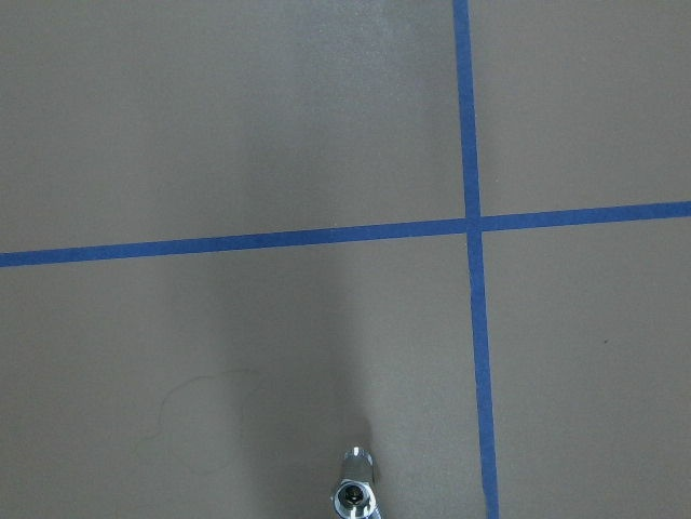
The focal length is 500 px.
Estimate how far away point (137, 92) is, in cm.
34.7
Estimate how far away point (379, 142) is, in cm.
33.7
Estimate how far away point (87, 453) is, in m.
0.36
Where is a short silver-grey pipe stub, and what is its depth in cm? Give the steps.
Position in the image: (353, 497)
Opposite edges: (336, 487), (374, 482)
Span in the image = sqrt((374 - 336)^2 + (487 - 482)^2) = 38 px
Real span ≈ 2.3 cm
Distance from the camera = focal length * real span / span in the image = 500 * 2.3 / 38 = 30.3 cm
